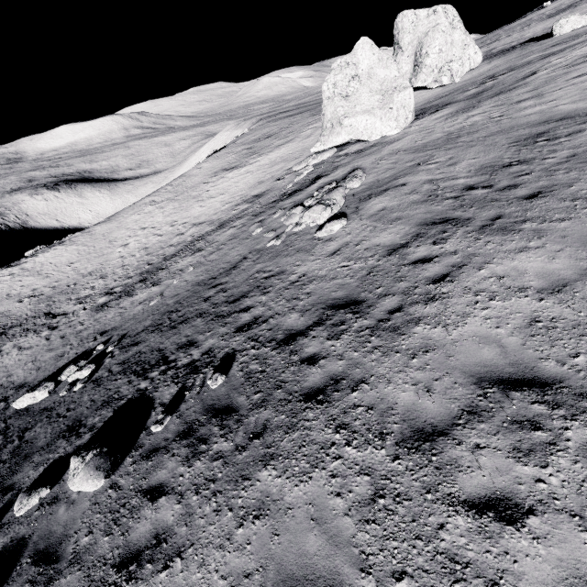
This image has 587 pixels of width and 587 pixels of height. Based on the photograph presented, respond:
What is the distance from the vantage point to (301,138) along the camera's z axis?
111 ft

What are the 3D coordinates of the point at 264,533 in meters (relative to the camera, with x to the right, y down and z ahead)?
(-0.44, 3.62, 4.43)

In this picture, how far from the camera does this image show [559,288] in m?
5.68

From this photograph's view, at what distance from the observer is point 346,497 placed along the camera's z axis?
14.3 feet

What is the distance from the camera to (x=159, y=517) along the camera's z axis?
5.38 metres

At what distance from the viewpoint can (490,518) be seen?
11.7 feet

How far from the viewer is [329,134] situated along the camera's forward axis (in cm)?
2138

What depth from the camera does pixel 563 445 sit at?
3832 mm

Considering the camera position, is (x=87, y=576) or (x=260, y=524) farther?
(x=87, y=576)

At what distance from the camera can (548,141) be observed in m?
10.6

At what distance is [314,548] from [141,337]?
11820 millimetres

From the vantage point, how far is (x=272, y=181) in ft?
85.1

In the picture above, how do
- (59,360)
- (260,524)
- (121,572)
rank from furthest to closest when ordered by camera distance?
(59,360), (121,572), (260,524)

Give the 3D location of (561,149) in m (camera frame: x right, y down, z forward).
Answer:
(8.99, -4.81, 9.84)

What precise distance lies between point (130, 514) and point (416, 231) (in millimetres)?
10036

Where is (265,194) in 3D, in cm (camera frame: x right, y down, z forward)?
(-226, -797, 2372)

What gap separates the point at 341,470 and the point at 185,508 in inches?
117

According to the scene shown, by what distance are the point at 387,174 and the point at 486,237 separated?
26.3ft

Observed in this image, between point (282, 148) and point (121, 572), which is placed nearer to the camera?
point (121, 572)

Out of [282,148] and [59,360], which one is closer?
[59,360]

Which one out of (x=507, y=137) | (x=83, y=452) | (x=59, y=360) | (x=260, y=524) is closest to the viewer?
(x=260, y=524)

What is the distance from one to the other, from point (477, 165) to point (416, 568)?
12.6 meters

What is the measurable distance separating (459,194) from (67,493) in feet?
46.3
